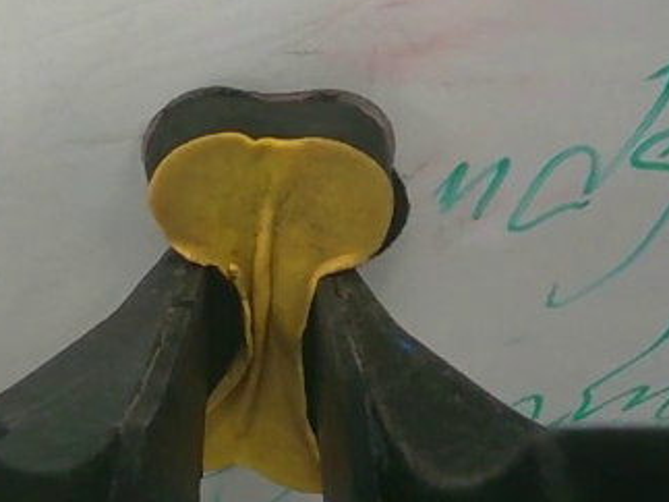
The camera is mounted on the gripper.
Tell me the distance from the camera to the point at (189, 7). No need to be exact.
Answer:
0.13 m
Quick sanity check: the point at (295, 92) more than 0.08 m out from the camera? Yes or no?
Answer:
Yes
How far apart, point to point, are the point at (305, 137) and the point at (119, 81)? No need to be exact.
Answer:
0.03 m
